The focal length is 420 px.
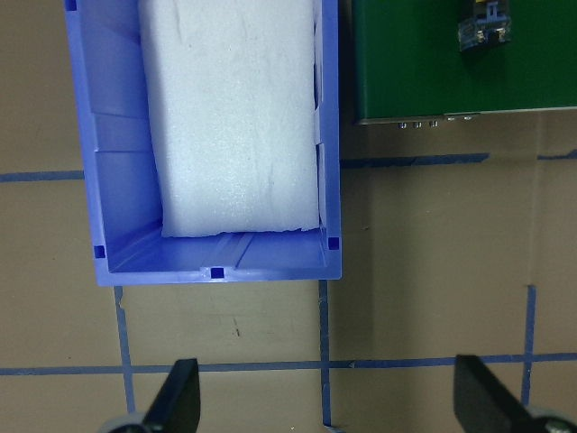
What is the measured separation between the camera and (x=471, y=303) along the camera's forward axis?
1.629 ft

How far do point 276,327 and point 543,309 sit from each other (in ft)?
1.044

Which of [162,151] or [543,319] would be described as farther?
[543,319]

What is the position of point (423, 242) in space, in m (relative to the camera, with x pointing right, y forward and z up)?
(0.146, 0.483, -0.030)

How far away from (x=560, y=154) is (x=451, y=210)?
13.1 cm

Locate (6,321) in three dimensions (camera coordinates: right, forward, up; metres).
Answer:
(-0.358, 0.517, -0.130)

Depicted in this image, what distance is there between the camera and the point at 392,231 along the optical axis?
48.1 centimetres

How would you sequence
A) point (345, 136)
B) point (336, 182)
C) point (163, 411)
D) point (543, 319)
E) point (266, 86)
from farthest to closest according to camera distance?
point (543, 319) → point (345, 136) → point (266, 86) → point (336, 182) → point (163, 411)

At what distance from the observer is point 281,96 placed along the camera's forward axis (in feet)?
1.393

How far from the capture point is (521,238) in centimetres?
47.9

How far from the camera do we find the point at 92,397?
21.05 inches

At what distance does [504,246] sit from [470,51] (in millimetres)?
227

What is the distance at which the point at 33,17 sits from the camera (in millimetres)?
443

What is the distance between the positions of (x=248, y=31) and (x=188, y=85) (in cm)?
8.0

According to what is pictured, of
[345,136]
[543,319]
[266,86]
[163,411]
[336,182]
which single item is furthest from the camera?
[543,319]

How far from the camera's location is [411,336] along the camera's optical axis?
1.662 feet

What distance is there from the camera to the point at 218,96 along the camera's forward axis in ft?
1.403

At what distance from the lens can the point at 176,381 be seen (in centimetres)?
12.3

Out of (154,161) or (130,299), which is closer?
(154,161)

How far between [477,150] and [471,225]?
0.280 ft

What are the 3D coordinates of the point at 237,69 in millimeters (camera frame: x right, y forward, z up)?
(-59, 422, 148)

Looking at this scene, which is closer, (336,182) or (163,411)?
(163,411)

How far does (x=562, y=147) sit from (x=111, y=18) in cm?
47.4
